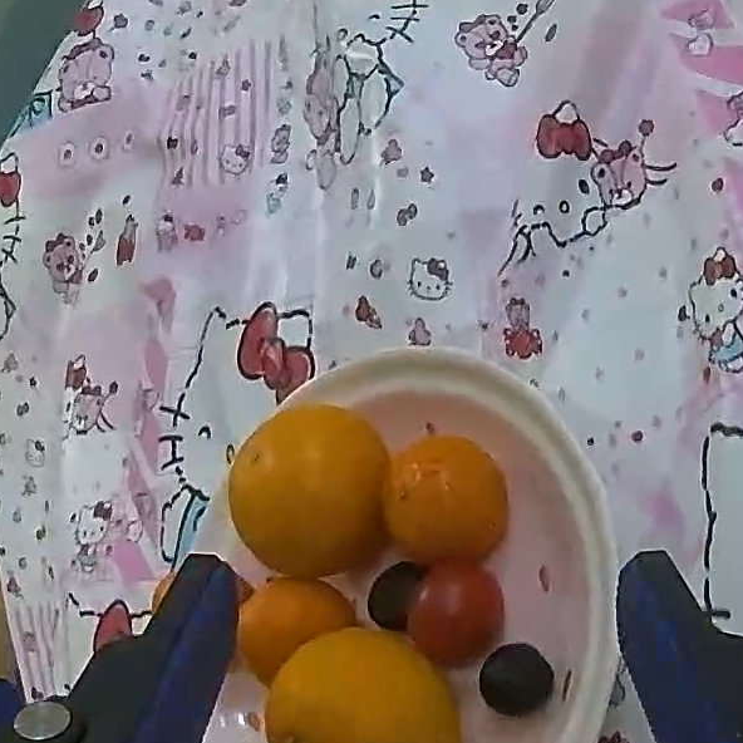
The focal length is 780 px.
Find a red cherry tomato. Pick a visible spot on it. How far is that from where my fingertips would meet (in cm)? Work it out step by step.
Where the fingertips would meet: at (432, 587), depth ~ 12.9 cm
Red cherry tomato: at (458, 604), depth ~ 23.1 cm
Ahead = object depth - fingertip depth = 23.1 - 12.9 = 10.2 cm
Right of the fingertips ~ 0.9 cm
Down from the fingertips ~ 3.4 cm
Total distance = sqrt(ahead**2 + right**2 + down**2) = sqrt(10.2**2 + 0.9**2 + 3.4**2) = 10.8 cm
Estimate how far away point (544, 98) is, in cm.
29.1
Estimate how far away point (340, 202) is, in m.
0.349
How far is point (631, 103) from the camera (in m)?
0.269
